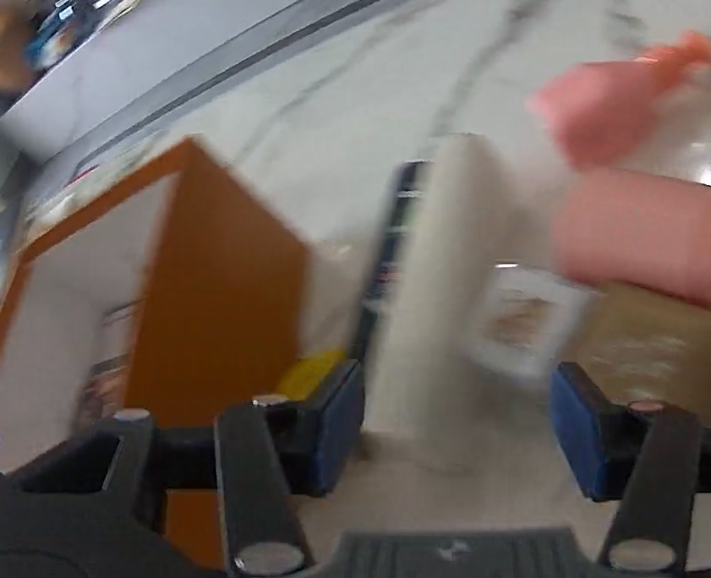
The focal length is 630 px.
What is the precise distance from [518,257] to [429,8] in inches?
11.43

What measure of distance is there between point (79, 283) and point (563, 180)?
36.8cm

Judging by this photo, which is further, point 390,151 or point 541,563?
point 390,151

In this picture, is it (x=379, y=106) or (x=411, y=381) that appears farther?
(x=379, y=106)

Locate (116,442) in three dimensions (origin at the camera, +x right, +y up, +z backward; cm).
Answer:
(-3.6, -2.3, -8.7)

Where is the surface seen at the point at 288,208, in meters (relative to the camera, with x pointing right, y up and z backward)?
(-0.049, 0.058, -0.458)

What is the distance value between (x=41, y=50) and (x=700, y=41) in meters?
2.399

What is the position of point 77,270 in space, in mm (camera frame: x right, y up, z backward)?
(-216, 9, -456)

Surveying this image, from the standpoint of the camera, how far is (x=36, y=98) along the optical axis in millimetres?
2208

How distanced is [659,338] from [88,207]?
35.7 centimetres

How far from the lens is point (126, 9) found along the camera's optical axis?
1.839 meters

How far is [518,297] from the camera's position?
24.7cm

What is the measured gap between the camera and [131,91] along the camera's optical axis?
6.996 feet

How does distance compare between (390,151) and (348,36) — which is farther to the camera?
(348,36)

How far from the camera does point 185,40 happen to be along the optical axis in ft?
6.297

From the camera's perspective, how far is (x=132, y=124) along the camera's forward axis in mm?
2047

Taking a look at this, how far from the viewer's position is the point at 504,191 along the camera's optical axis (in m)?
0.313

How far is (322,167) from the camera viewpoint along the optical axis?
0.460 m

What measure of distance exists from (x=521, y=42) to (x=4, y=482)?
0.417 meters

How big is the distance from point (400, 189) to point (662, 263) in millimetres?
163

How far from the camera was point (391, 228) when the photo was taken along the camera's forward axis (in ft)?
1.085

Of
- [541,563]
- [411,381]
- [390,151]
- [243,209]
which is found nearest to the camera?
[541,563]

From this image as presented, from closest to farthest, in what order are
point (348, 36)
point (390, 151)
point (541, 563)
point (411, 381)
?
point (541, 563) < point (411, 381) < point (390, 151) < point (348, 36)
